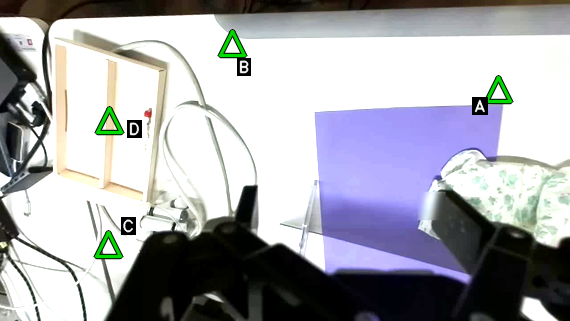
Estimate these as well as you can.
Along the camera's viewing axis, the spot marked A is 44.0 centimeters out.
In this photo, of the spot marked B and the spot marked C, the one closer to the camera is the spot marked B.
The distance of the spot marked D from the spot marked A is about 62.2 centimeters.
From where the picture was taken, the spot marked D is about 58.8 centimeters away.
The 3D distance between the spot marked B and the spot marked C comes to 53.8 centimeters.
